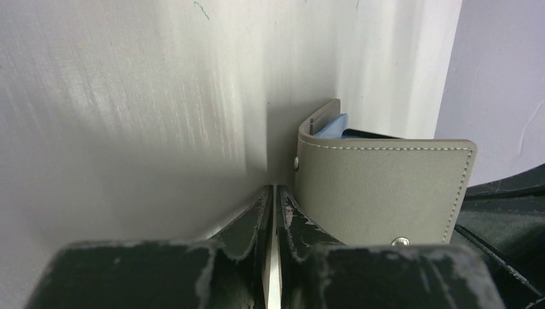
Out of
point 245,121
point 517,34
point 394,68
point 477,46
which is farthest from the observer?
point 477,46

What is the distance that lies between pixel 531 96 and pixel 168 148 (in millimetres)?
616

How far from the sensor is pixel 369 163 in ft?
0.39

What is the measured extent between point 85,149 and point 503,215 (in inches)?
6.91

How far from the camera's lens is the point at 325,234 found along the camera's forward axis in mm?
82

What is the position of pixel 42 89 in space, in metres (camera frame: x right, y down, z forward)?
(-0.058, -0.016, 0.068)

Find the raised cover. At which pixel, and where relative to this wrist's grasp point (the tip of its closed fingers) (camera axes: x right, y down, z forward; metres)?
(379, 190), offset (0.047, -0.003, -0.026)

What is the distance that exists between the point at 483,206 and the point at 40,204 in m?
0.18

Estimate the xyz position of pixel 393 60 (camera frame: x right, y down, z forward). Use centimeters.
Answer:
(10.7, -8.8, 25.4)

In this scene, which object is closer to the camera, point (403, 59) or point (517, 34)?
point (403, 59)

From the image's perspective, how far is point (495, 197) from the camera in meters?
0.14

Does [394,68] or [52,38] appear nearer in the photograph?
[52,38]

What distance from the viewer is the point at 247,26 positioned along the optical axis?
11.3 cm

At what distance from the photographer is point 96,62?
7.5 cm

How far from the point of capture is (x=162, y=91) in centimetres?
9.2

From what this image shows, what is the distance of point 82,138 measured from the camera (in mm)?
77

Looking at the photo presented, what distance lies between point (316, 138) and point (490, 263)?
11.6 cm

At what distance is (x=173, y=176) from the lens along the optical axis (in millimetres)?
103
